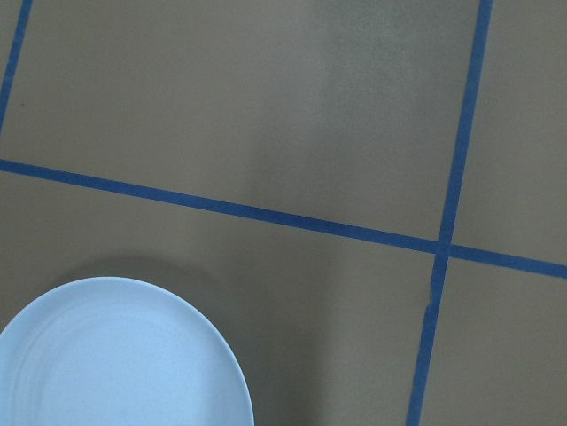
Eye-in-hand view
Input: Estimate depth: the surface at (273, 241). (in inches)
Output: about 13.3 inches
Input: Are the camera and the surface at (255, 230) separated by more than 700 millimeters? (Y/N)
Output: N
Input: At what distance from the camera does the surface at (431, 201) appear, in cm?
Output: about 32.4 centimeters
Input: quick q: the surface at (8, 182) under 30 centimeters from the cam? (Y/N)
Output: N
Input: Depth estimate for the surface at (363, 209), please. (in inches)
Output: about 13.0 inches
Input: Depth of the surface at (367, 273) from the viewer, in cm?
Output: about 32.7 centimeters
